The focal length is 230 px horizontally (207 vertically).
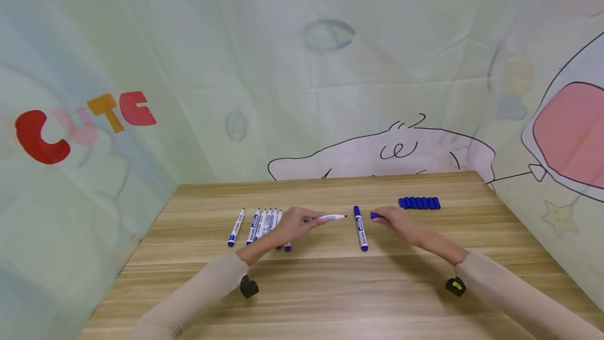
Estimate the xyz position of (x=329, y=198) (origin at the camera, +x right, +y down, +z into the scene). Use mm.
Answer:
(55, 94, 686)

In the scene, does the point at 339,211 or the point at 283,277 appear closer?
the point at 283,277

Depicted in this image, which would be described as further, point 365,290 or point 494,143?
point 494,143

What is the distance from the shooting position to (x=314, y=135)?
25.44 inches

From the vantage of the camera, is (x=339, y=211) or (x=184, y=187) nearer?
(x=339, y=211)

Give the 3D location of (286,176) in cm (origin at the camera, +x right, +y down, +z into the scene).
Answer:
(-8.3, 2.5, 76.6)

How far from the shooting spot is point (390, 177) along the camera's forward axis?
0.76 metres

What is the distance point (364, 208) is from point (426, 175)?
0.27m

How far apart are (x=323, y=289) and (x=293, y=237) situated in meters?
0.15

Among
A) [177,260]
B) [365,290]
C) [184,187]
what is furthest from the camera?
[184,187]

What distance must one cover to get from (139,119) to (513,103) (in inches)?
37.05

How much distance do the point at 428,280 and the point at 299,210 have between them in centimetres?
32.0

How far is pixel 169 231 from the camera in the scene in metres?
0.62

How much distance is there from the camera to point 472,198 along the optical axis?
662 mm

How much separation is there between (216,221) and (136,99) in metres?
0.40

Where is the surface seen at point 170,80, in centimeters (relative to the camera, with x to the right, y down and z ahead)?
(-33.9, -23.9, 55.4)

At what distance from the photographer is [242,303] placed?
0.47m

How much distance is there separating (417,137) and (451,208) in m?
0.24

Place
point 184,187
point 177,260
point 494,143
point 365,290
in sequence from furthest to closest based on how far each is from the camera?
point 184,187 → point 494,143 → point 177,260 → point 365,290

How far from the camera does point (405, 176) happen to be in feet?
2.49

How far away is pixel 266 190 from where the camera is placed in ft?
2.40

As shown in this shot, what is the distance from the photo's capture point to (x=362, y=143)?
68.3cm

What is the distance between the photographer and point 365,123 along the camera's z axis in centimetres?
63.7
